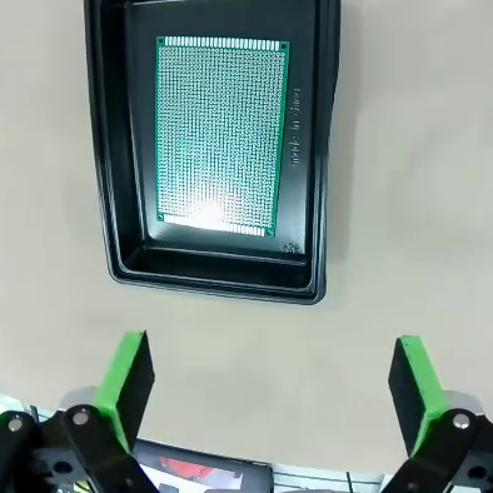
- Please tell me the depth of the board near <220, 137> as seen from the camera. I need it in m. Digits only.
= 0.262
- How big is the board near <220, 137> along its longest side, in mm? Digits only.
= 118
